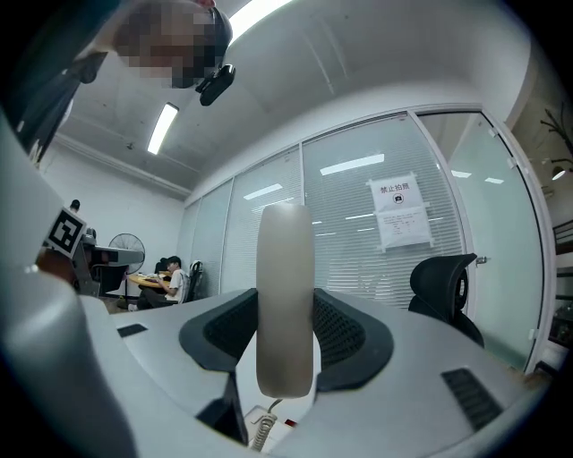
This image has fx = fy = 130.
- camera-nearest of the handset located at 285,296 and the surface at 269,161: the handset located at 285,296
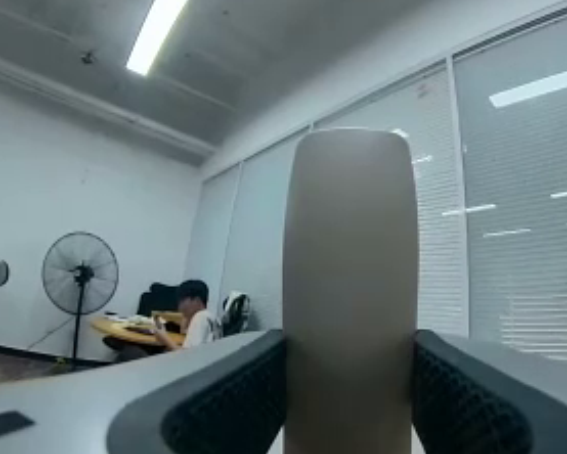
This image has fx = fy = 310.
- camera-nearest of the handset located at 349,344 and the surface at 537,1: the handset located at 349,344
